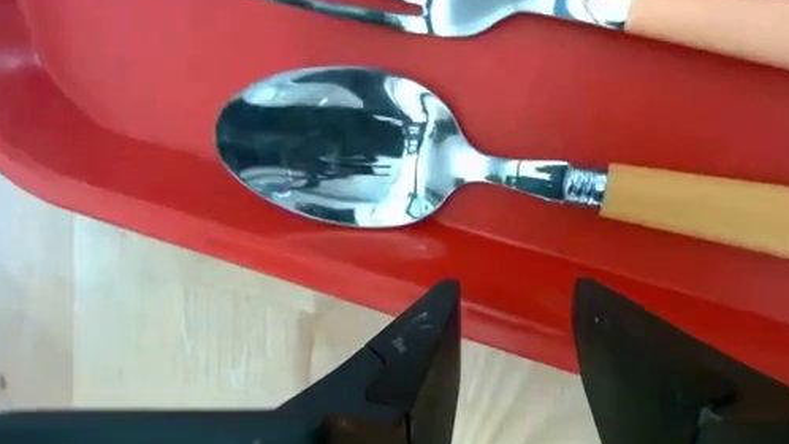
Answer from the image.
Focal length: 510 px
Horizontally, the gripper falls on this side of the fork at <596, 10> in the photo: left
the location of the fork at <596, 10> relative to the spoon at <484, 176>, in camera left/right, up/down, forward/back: 3 centimeters to the right, 4 centimeters up and 2 centimeters back
